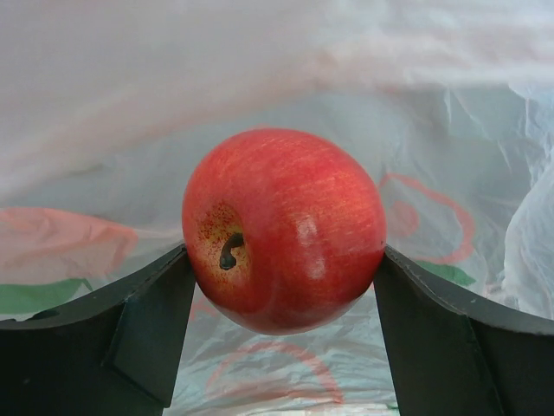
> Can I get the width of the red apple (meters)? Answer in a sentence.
The real-world width of the red apple is close to 0.073 m.
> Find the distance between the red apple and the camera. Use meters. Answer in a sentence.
The photo places the red apple at a depth of 0.103 m.
